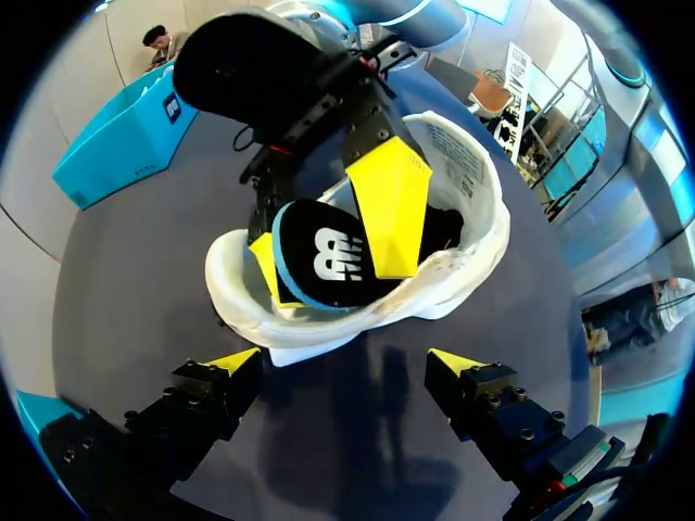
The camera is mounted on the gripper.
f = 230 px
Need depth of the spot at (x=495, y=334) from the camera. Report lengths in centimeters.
20.5 cm
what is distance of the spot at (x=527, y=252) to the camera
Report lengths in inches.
9.9 in
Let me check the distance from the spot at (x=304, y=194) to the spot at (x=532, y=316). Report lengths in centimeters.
32.5 cm
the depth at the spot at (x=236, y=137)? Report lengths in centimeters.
29.8 cm
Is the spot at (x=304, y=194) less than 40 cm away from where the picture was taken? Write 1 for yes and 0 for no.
1
